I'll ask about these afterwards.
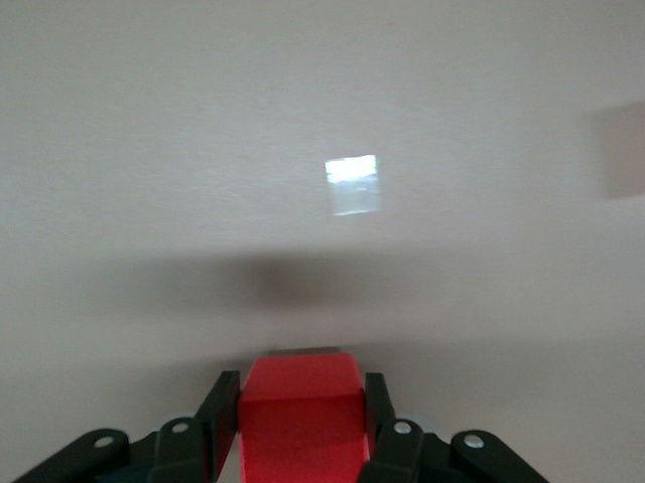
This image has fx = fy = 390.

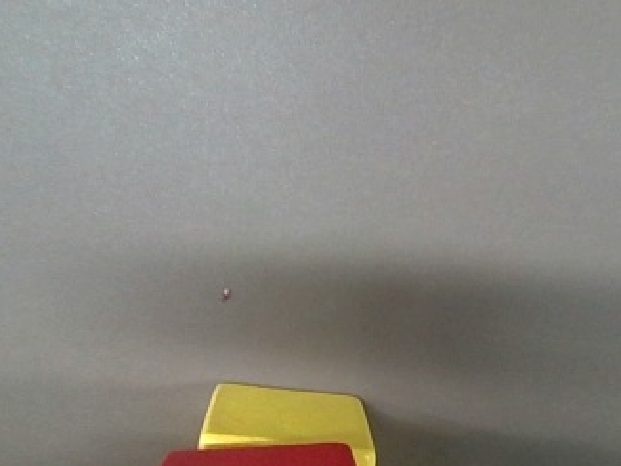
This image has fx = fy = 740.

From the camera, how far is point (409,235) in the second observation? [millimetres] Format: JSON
{"estimate_mm": 248}

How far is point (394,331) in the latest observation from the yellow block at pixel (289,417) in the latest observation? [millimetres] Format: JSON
{"estimate_mm": 49}

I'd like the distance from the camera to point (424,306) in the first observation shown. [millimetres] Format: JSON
{"estimate_mm": 215}

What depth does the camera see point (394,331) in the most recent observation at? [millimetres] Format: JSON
{"estimate_mm": 251}

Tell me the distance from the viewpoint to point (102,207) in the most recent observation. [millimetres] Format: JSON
{"estimate_mm": 242}

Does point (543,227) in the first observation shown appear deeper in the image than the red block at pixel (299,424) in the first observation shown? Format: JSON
{"estimate": true}

